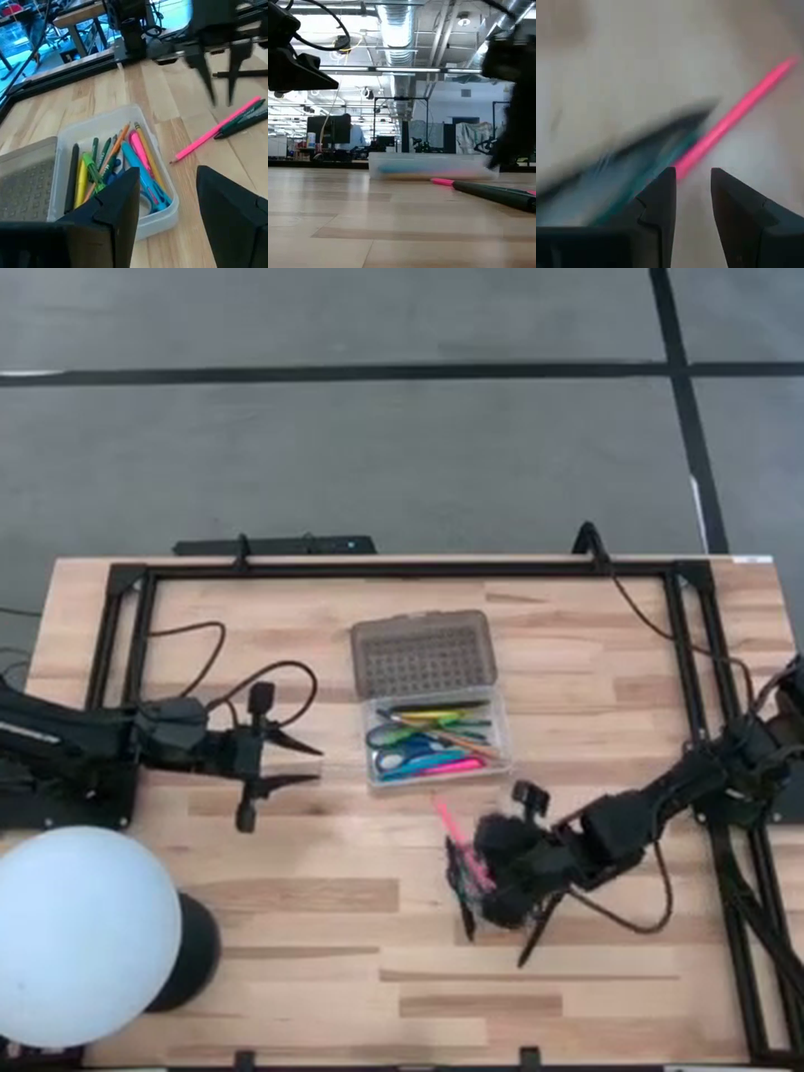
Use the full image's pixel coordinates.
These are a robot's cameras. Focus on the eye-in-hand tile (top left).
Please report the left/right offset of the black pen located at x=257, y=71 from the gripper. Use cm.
17.7 centimeters right
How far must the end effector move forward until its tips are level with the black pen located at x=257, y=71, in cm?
Approximately 32.6 centimeters
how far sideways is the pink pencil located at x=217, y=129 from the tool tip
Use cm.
8.4 centimeters right
